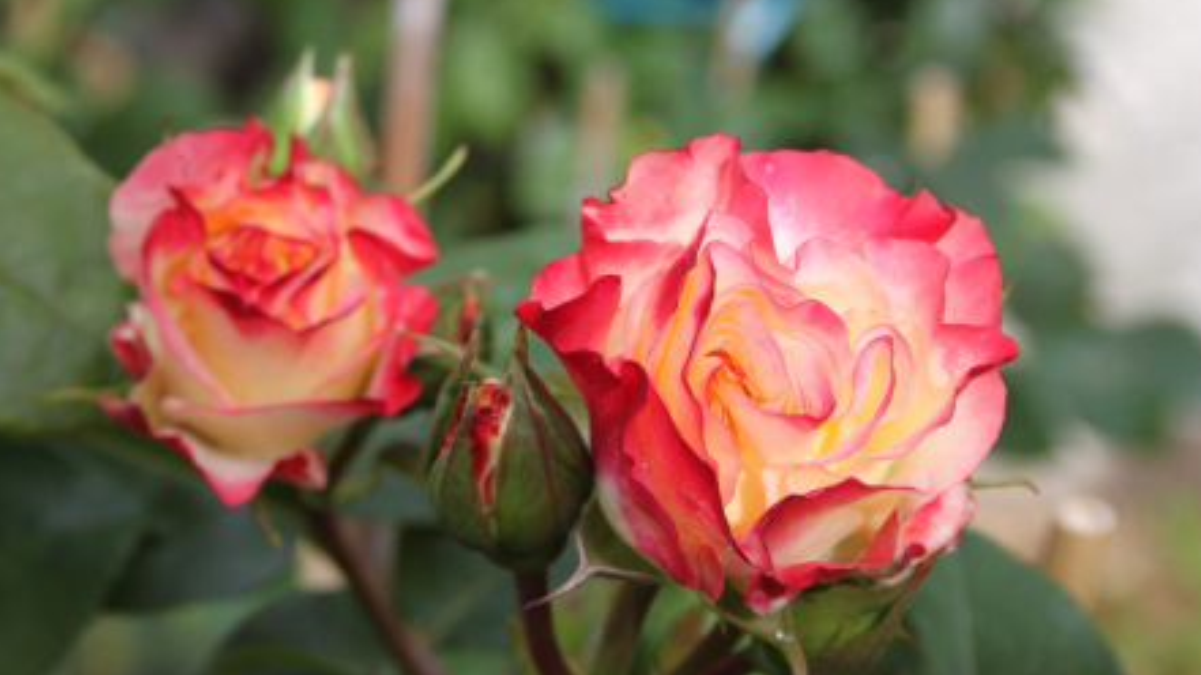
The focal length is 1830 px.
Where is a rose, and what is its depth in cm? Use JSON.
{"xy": [780, 366], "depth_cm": 25.7}
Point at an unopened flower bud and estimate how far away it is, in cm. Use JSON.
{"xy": [507, 466], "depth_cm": 26.5}
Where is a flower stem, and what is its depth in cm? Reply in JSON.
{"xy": [546, 638], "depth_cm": 28.9}
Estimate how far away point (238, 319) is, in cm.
29.0
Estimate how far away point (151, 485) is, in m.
0.396
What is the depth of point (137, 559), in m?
0.390
